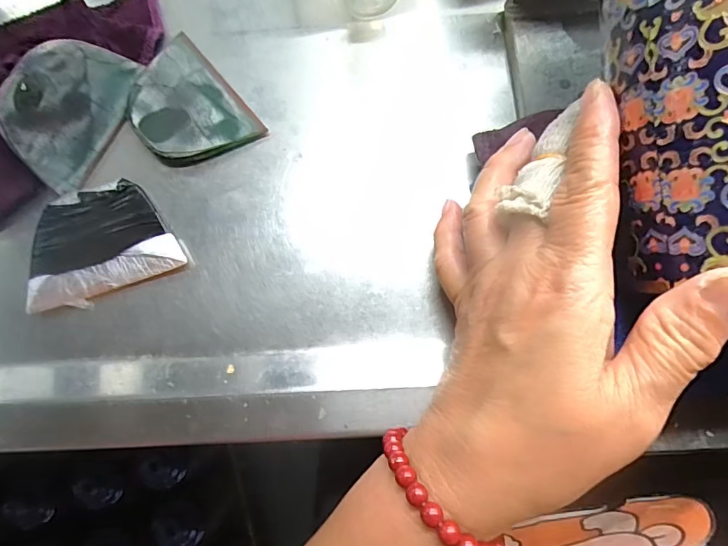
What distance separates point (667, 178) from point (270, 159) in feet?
0.636

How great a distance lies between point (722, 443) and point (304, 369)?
7.72 inches

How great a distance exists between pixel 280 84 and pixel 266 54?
0.023 metres

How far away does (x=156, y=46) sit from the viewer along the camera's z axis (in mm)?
285

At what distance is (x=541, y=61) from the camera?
0.263 m

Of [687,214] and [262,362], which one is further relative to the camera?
[262,362]

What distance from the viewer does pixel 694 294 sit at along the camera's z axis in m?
0.144

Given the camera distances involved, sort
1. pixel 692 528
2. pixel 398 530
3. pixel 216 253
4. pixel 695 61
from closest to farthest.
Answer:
pixel 695 61, pixel 398 530, pixel 692 528, pixel 216 253

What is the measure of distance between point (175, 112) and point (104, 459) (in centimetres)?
58.8

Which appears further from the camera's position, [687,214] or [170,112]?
[170,112]

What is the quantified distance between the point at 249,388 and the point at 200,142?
0.140 m

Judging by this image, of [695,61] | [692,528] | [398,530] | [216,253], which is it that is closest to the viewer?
[695,61]

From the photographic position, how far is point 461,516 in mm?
160

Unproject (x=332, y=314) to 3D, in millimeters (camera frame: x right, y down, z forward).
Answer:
(-17, 22, 250)

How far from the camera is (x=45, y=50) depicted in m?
0.259

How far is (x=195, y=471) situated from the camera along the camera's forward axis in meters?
0.683

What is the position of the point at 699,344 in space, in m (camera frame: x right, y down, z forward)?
(0.102, 0.022, 0.143)

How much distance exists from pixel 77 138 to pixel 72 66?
0.130 feet

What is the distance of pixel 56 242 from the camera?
0.852 feet

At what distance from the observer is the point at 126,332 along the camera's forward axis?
0.839 feet

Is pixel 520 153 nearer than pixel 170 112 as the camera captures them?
Yes

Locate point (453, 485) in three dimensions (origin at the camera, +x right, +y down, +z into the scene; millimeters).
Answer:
(30, 73, 161)

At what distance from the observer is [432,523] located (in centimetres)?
15.9
